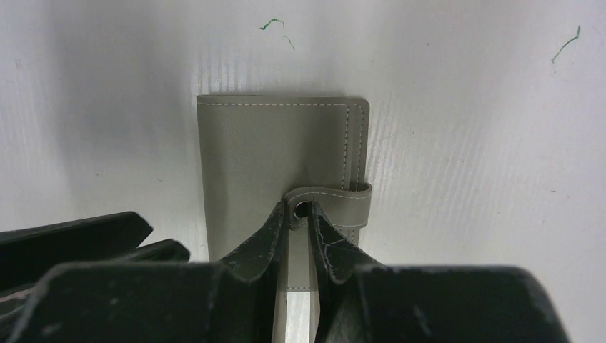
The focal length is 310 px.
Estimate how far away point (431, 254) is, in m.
0.173
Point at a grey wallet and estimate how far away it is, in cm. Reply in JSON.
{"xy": [283, 143], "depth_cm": 15.2}
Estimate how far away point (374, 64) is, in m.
0.145
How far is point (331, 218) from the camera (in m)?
0.159
